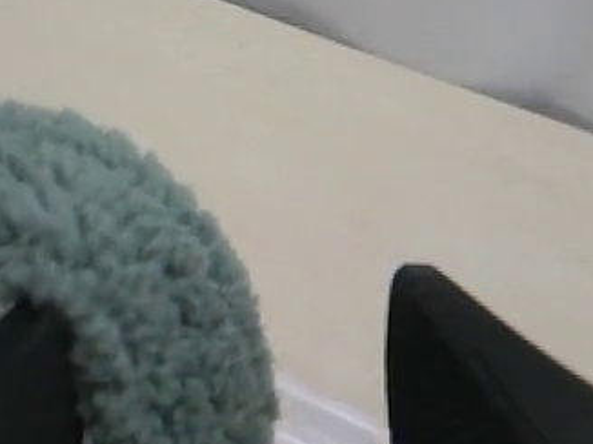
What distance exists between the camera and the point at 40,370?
9.4 centimetres

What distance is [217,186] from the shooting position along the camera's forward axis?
41.0 centimetres

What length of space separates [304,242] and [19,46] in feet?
0.568

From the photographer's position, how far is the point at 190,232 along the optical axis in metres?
0.117

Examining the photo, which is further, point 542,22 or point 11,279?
point 542,22

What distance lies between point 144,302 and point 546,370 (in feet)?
0.151

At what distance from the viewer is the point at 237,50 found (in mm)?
463

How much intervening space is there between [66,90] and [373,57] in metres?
0.166

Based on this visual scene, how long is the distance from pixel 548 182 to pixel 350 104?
0.103 m

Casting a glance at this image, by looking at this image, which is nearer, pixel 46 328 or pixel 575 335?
pixel 46 328

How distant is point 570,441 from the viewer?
0.079 meters

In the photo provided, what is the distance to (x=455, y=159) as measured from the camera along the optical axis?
0.453 m

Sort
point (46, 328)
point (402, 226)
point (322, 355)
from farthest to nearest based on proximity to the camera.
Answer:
point (402, 226) → point (322, 355) → point (46, 328)

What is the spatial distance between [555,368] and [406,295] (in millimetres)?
22

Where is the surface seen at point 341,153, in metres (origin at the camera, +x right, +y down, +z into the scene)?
(0.022, -0.033, 0.438)

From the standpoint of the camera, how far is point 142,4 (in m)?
0.467

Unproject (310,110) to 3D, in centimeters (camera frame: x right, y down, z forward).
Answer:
(0.7, -5.6, 45.0)

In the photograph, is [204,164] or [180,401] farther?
[204,164]

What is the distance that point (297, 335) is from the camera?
1.232 feet

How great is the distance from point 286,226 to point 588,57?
178mm

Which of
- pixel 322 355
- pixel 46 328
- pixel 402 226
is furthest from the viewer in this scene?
pixel 402 226

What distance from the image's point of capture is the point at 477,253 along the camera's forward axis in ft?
1.383

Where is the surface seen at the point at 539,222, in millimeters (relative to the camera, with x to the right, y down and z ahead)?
(113, -1, 441)
